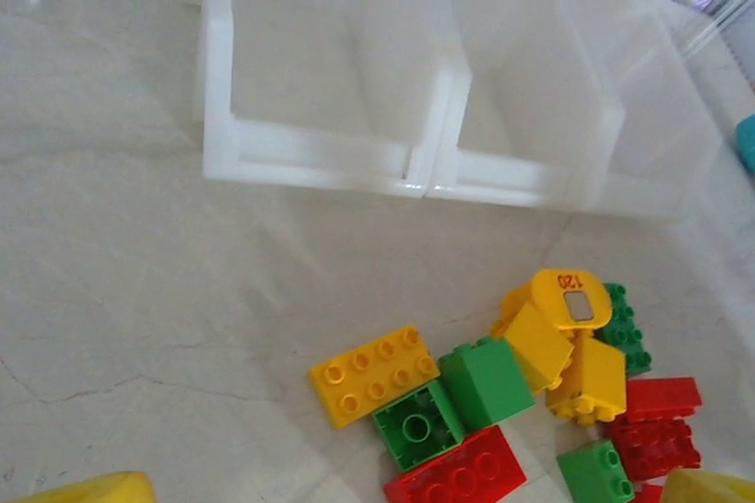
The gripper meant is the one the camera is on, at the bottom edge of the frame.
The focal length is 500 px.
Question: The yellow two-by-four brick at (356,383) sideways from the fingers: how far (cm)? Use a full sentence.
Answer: Lining my fingers up with the yellow two-by-four brick at (356,383) takes a sideways move of 2.2 cm to the left.

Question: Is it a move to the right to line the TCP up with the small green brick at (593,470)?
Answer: Yes.

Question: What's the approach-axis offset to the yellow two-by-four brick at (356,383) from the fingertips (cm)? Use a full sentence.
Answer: Along the tool axis, the yellow two-by-four brick at (356,383) sits beyond the tool tip by 13.4 cm.

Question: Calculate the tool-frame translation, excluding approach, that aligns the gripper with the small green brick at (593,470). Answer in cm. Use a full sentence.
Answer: The alignment correction needed for the small green brick at (593,470) in the gripper's frame is 10.2 cm to the right and 12.3 cm down.

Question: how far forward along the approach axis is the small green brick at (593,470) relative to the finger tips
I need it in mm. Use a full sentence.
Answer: Only counting the approach direction, the small green brick at (593,470) is forward of the fingertip plane by 135 mm.

